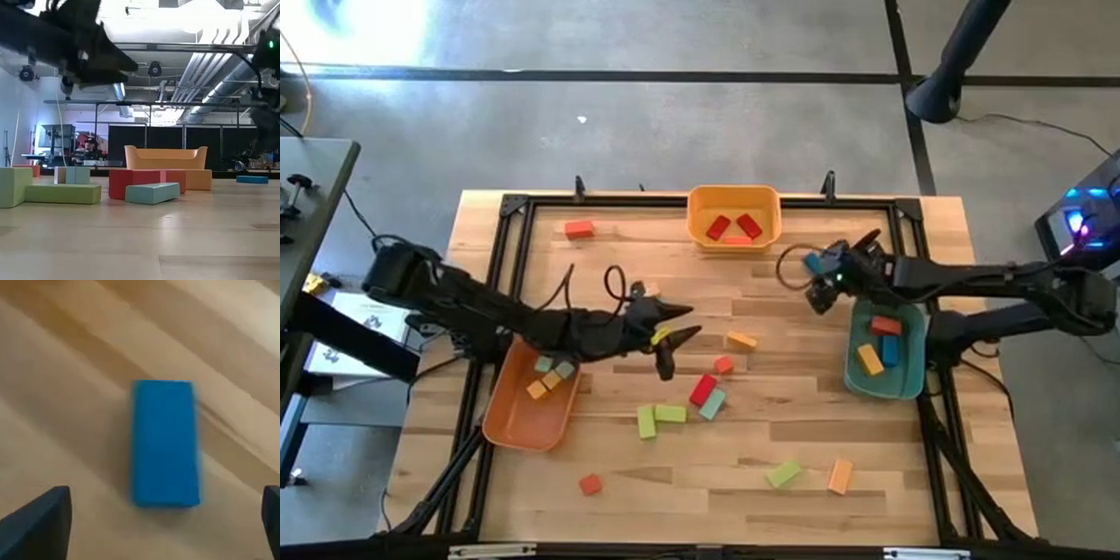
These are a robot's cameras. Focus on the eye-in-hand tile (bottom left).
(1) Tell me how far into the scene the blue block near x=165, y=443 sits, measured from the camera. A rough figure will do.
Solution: I'd say 17 cm.
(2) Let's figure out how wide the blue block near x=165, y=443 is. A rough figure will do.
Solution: It's about 3 cm across.
